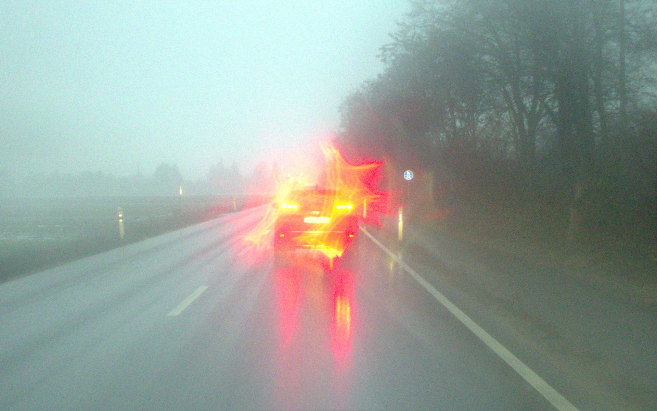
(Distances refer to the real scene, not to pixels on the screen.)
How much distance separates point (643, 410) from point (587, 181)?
801 inches

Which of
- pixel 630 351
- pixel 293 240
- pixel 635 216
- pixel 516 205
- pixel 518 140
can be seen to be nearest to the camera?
pixel 630 351

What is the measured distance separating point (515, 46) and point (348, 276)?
2405cm

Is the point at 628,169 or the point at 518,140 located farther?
the point at 518,140

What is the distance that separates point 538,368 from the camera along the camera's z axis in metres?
9.81

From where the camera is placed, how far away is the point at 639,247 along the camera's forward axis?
24.9 meters

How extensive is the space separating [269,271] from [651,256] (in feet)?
25.1

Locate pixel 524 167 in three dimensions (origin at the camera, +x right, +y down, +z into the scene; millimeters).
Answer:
(6780, -1128, 40054)

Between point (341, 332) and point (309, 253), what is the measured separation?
1.64 metres

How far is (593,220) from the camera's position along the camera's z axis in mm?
28332

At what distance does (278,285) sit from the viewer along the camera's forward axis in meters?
23.0

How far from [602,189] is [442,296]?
38.3ft

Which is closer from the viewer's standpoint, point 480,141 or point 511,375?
point 511,375

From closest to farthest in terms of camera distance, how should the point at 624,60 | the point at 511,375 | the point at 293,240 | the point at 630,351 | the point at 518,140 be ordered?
1. the point at 511,375
2. the point at 630,351
3. the point at 293,240
4. the point at 518,140
5. the point at 624,60

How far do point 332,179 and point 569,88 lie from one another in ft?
84.2

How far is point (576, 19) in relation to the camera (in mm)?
47158

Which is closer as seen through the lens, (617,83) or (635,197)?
(635,197)

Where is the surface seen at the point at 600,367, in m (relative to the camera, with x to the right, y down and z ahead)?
(2.61, 1.57, 11.18)

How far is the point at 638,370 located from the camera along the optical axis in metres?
11.1

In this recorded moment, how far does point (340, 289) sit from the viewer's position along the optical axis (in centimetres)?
2304

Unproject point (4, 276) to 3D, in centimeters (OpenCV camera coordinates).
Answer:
(-599, 139, 2181)

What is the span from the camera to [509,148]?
42.0m

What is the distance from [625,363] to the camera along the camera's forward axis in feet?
36.8
